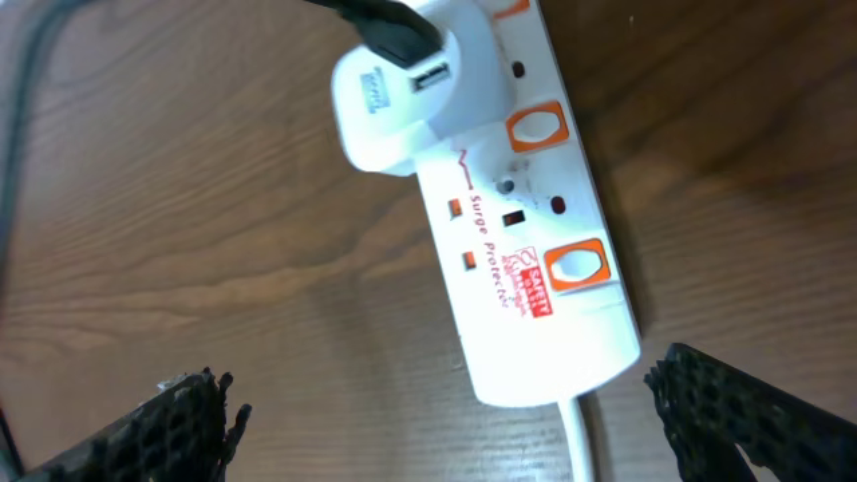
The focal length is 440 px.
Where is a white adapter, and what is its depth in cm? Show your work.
Location: (403, 107)
Edges: (340, 134), (496, 43)
Size in pixels = sqrt((496 - 340)**2 + (134 - 43)**2) = 181 px
Actual size ~ 6.5 cm
Distance = focal length * actual size / size in pixels = 440 * 6.5 / 181 = 15.8 cm
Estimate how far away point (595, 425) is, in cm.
17.8
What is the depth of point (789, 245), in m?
0.148
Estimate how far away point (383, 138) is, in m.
0.158
